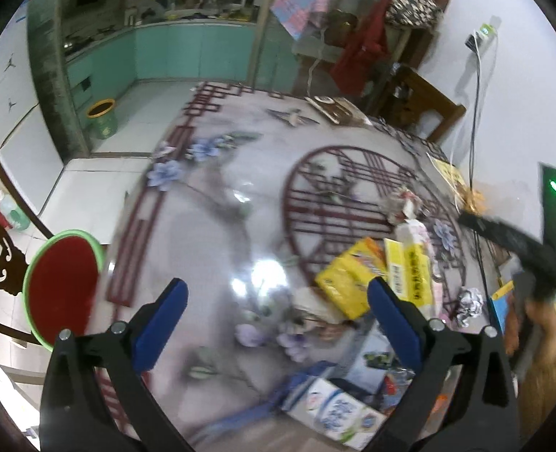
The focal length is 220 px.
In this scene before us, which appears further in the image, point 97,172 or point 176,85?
point 176,85

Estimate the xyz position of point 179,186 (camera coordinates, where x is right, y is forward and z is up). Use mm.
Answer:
(-151, 314, 59)

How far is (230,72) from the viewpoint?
6.516ft

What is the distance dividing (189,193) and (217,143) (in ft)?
0.42

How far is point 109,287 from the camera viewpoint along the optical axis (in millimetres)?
211

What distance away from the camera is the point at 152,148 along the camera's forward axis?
1.33 meters

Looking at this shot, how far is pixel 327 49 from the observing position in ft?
2.50

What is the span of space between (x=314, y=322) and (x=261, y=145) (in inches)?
12.83

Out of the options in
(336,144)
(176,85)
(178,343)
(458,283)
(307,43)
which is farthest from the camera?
(176,85)

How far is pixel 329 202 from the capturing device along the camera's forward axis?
0.36 metres

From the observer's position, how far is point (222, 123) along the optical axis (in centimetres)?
42.2

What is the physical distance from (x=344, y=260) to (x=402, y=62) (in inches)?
44.40

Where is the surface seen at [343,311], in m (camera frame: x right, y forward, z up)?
(0.064, 0.201, -0.084)

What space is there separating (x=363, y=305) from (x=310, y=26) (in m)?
1.05

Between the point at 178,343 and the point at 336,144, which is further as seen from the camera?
the point at 336,144

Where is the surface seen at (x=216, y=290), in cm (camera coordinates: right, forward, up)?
(-7.2, 24.8, -7.7)

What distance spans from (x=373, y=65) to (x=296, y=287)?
112.7 cm

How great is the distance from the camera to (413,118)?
761mm

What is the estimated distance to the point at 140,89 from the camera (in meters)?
1.78

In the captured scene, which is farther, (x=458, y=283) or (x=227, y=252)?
(x=458, y=283)

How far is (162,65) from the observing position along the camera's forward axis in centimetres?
177.5

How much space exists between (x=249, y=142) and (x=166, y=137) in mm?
165

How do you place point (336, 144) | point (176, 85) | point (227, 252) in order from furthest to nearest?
point (176, 85) → point (336, 144) → point (227, 252)
